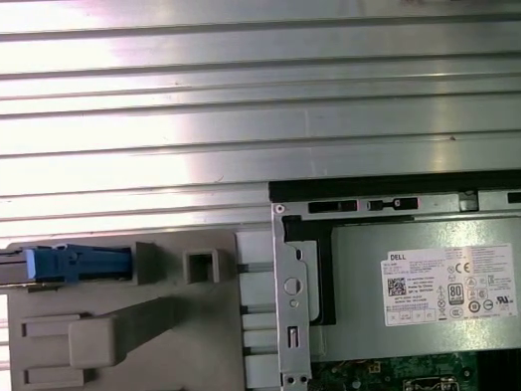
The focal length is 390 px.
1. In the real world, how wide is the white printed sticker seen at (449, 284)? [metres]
Maybe 0.041 metres.
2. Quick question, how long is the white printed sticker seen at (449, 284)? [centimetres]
My estimate is 7.6 centimetres.
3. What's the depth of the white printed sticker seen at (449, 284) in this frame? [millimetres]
224 millimetres from the camera.
